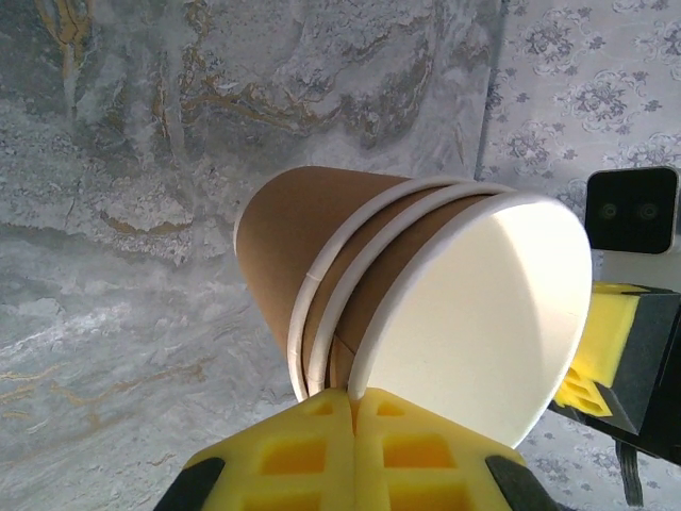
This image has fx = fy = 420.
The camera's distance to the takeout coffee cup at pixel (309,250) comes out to 10 cm.
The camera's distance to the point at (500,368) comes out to 14 cm.
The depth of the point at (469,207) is 9 cm.
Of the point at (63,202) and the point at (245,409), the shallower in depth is the point at (63,202).
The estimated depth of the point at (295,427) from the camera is 7 cm.
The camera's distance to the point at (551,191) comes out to 51 cm.
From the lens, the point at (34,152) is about 13 cm away.
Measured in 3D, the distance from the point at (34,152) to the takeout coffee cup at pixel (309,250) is 10 cm.
